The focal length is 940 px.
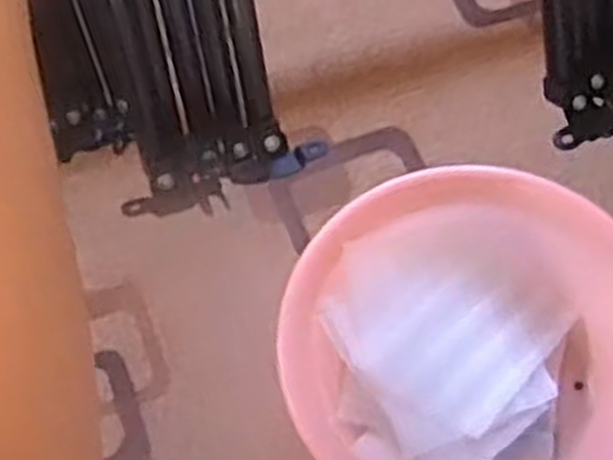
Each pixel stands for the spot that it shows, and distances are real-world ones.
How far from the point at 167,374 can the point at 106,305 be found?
0.334 ft

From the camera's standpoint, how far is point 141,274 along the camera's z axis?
1042mm

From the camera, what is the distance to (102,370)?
0.98 metres

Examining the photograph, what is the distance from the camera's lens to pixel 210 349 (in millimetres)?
1014

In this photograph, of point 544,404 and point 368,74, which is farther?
point 368,74

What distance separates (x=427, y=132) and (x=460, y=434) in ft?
1.30

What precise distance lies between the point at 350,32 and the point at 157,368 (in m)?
0.48

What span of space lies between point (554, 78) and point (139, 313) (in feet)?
2.48

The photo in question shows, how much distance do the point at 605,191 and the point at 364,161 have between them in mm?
295

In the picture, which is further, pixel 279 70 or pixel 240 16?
pixel 279 70

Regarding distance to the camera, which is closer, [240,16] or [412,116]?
[240,16]

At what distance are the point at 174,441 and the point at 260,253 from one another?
0.22 meters

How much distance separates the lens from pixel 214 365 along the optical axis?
100.6 cm

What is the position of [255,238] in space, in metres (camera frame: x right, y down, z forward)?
(-0.056, 0.010, 1.053)

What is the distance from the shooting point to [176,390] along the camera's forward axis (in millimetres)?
993

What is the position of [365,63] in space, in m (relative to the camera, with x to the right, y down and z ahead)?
(0.073, -0.205, 1.166)

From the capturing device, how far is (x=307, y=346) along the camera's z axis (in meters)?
0.88

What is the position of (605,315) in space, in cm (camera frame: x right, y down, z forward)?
(29.9, 8.6, 93.1)

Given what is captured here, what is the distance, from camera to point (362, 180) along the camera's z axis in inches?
43.24

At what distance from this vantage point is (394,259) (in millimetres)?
924

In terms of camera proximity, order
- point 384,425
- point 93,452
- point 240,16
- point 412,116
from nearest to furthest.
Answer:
point 93,452, point 240,16, point 384,425, point 412,116

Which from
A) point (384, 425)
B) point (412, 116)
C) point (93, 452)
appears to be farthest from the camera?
point (412, 116)

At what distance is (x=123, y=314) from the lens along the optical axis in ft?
3.37
